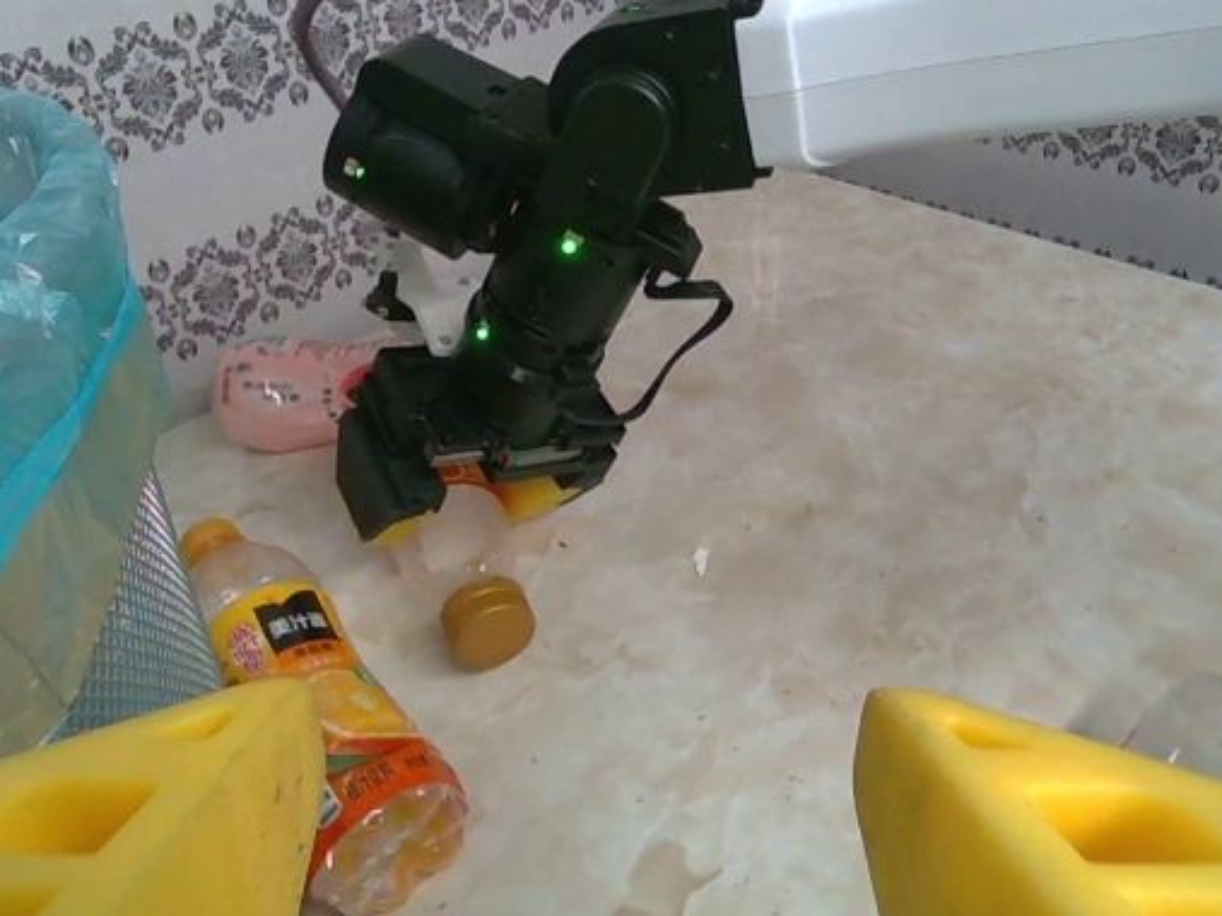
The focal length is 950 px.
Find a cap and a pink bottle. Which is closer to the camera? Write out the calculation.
Cap: pixel (488, 618), depth: about 41.4 cm
Pink bottle: pixel (278, 389), depth: about 54.4 cm
Depths: 41.4 < 54.4
Closer: cap
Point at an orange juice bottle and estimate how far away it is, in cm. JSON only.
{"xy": [391, 811], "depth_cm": 32.0}
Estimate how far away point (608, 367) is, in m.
0.632
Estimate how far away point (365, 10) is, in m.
0.615
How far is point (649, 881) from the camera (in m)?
0.348
